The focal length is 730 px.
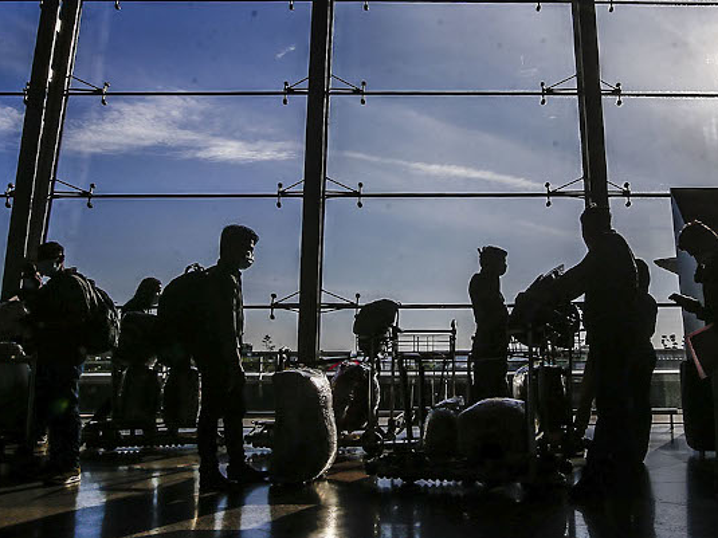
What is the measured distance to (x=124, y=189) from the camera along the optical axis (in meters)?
7.73

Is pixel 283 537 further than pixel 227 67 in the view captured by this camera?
No

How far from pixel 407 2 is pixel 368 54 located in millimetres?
757

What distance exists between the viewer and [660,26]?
24.5ft

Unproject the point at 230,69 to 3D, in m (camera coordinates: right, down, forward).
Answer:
(-1.33, -2.11, 7.73)

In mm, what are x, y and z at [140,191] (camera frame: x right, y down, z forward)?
(-2196, -813, 7726)

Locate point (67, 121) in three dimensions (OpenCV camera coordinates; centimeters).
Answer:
(-295, -154, 782)

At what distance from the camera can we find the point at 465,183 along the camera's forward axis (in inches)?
292

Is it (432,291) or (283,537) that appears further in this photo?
(432,291)

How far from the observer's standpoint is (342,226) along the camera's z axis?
7384 mm

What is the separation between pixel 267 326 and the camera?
733cm

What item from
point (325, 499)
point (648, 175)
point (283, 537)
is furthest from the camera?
point (648, 175)

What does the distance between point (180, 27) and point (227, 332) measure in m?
5.31

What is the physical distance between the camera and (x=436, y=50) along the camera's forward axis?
7.69 m

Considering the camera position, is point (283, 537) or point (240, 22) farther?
point (240, 22)

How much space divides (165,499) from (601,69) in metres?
5.88

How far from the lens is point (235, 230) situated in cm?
403

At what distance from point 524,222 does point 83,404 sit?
4.91 metres

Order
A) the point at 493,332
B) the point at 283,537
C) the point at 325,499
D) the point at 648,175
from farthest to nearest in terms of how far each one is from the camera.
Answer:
the point at 648,175, the point at 493,332, the point at 325,499, the point at 283,537

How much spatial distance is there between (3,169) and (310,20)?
3.43 metres

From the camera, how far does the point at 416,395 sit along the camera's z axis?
20.7ft

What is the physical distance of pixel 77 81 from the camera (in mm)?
7848

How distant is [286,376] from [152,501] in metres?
0.86
